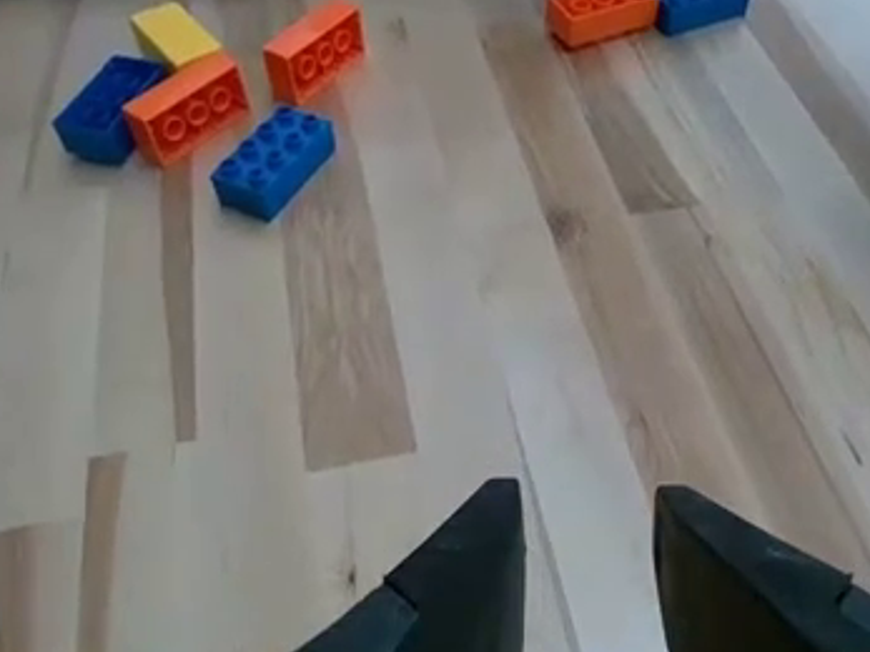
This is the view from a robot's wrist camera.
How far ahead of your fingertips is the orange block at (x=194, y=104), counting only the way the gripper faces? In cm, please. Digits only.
36.5
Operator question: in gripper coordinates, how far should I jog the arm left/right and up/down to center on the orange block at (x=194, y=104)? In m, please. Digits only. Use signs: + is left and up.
0.185, 0.039
